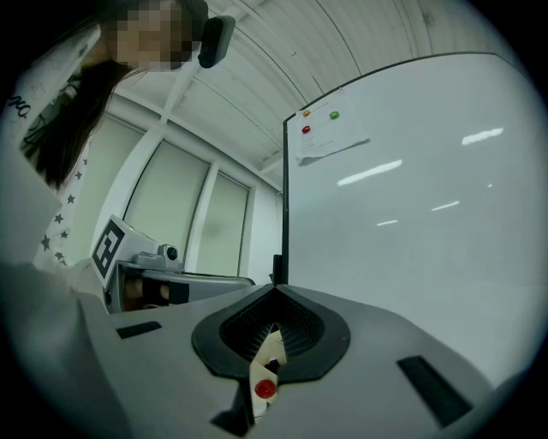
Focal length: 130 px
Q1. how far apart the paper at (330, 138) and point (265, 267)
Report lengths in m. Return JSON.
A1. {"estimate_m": 1.907}

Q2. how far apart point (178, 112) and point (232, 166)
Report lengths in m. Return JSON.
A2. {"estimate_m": 1.008}

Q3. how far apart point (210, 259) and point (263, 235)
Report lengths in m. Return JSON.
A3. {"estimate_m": 0.845}

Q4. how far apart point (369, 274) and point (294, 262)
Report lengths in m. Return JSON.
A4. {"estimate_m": 0.147}

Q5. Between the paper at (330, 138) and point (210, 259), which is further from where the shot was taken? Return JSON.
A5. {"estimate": "point (210, 259)"}

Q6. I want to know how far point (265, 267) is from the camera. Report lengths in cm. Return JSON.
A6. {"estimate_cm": 192.0}

